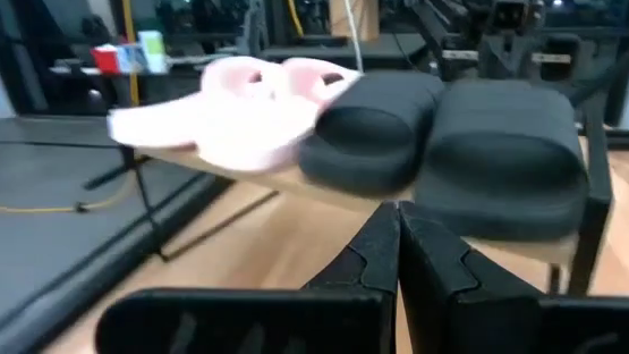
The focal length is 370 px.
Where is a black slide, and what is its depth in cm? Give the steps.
Position in the image: (502, 185)
Edges: (426, 150), (585, 170)
Size in pixels = sqrt((585 - 426)^2 + (170 - 150)^2) = 160 px
Actual size ≈ 8.4 cm
Distance = focal length * actual size / size in pixels = 370 * 8.4 / 160 = 19.4 cm
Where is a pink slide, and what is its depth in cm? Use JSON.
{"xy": [245, 120], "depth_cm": 32.1}
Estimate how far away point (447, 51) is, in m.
0.54
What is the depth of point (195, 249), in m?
0.44
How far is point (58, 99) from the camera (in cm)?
407.4
